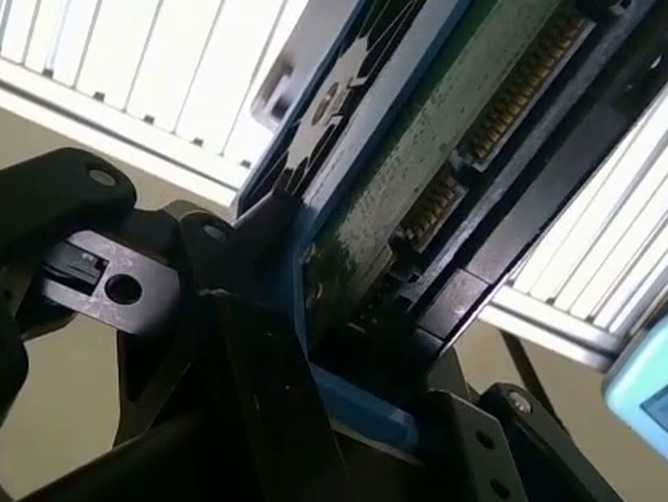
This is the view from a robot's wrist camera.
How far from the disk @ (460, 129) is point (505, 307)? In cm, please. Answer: 45.9
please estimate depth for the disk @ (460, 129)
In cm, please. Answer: 11.1
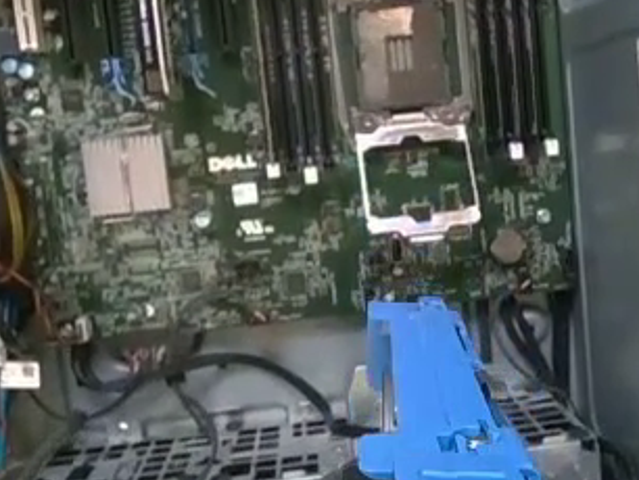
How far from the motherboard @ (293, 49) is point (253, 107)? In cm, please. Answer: 4.0
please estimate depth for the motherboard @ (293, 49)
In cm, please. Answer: 46.7
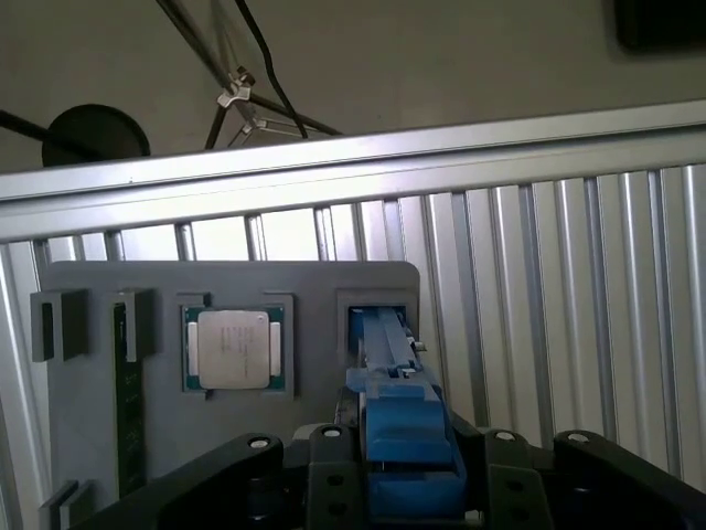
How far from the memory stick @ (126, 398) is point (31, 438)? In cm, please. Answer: 6.9
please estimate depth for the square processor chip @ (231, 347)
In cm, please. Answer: 23.0
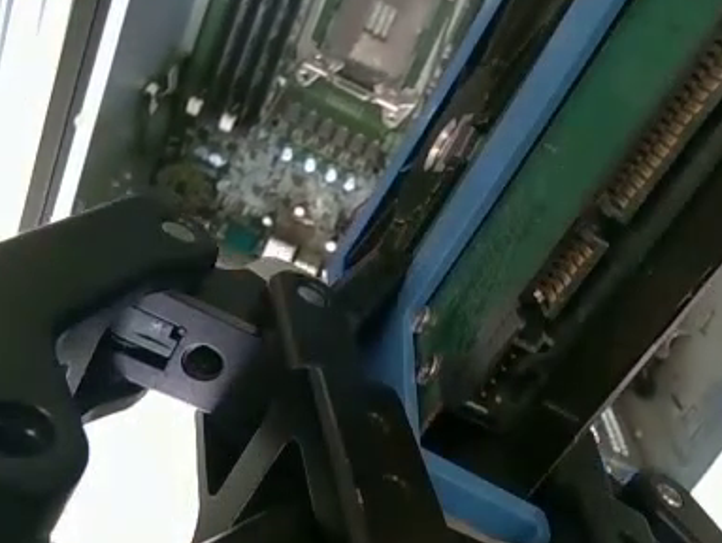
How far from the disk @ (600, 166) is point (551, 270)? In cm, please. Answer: 1.6
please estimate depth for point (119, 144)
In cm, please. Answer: 38.6
